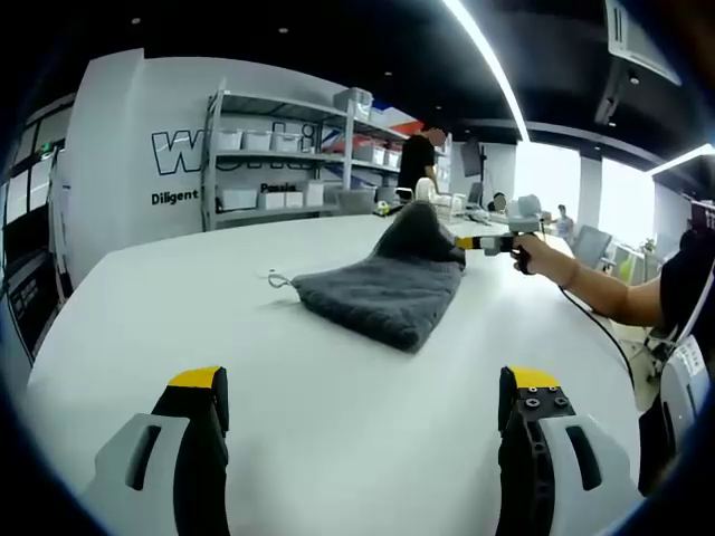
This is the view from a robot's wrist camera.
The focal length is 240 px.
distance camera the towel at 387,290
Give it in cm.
Somewhere near 30.2 cm.

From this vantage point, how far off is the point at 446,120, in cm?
I'd say 442.5 cm.

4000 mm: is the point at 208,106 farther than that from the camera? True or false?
false

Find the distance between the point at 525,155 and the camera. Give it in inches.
It's roughly 167.6 in from the lens.

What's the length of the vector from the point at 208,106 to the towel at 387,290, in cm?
Roughly 275.5 cm in a straight line.

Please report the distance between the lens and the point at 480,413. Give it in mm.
141 mm from the camera.

